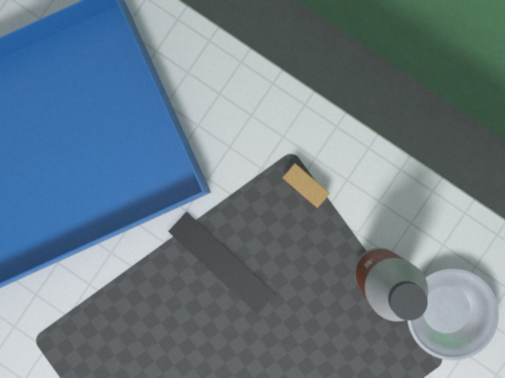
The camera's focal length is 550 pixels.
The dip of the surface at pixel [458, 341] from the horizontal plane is 40°.
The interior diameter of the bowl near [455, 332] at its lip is 9 cm.
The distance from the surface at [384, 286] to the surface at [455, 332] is 19 cm.
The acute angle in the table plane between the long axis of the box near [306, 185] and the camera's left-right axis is 41°.
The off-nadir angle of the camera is 5°.
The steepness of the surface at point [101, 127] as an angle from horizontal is 0°.
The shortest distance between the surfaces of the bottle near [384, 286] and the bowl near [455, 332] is 1 cm.
